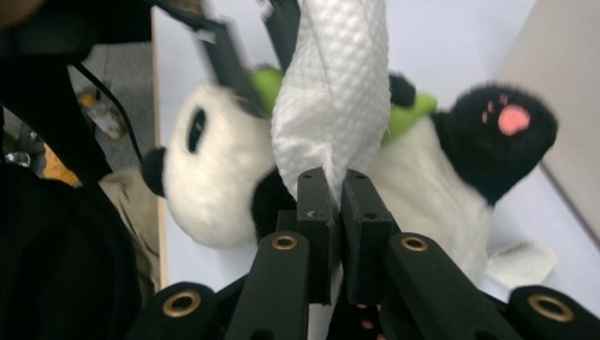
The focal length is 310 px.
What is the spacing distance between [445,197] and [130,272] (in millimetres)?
329

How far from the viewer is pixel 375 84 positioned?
9.5 cm

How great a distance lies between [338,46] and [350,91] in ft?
0.044

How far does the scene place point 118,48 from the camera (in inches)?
59.49

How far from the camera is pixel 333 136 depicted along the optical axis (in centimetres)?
10.2

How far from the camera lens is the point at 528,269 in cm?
22.1

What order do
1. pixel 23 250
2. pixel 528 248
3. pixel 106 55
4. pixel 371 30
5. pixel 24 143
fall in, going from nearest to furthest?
1. pixel 371 30
2. pixel 528 248
3. pixel 23 250
4. pixel 24 143
5. pixel 106 55

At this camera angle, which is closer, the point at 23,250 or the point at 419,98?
the point at 419,98

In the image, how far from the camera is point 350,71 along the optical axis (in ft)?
0.299

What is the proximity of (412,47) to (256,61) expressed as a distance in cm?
18.3

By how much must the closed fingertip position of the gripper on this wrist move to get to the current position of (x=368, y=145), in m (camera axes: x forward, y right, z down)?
(0.001, 0.016, -0.016)

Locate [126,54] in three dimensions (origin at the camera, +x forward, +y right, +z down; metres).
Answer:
(1.484, -0.842, -0.562)

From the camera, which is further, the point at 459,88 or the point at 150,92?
the point at 150,92

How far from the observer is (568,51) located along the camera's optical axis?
216 mm

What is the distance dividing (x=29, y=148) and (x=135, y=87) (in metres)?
0.461

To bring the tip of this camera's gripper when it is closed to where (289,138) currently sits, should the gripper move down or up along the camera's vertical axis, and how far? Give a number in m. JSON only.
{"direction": "up", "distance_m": 0.018}

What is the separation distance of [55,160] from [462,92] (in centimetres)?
135.5

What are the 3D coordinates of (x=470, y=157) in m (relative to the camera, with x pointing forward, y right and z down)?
(0.148, 0.082, -0.006)

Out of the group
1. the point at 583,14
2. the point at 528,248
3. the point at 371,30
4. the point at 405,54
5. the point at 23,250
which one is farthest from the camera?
the point at 405,54

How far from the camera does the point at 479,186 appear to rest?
6.05 inches

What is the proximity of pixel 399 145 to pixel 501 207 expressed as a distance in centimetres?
15.2

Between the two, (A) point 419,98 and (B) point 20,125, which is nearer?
(A) point 419,98

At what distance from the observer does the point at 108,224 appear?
1.136 feet

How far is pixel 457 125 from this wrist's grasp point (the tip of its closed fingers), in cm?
8.2

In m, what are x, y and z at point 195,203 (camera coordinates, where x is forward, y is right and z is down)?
(0.172, -0.058, 0.019)

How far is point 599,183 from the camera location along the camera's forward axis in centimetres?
21.2

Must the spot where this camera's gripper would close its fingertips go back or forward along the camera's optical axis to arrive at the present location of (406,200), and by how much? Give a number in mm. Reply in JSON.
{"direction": "forward", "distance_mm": 23}
